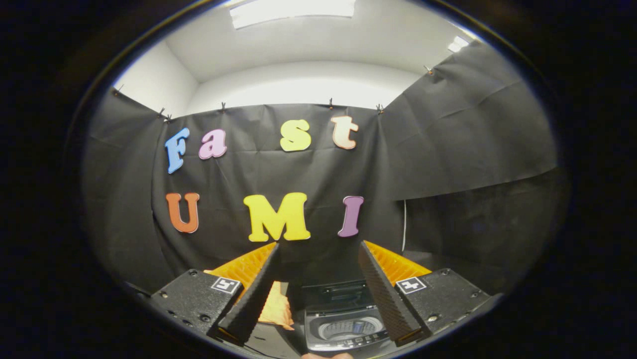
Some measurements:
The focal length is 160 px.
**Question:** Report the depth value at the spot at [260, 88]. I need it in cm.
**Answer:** 102.3 centimetres

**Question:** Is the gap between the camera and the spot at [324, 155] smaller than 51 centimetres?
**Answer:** No

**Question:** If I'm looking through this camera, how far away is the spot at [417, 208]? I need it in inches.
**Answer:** 33.4 inches

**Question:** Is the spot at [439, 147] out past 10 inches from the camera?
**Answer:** Yes

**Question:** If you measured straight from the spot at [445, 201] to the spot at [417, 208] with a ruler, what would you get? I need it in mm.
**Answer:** 214 millimetres

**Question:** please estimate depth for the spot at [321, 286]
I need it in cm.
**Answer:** 49.9 centimetres

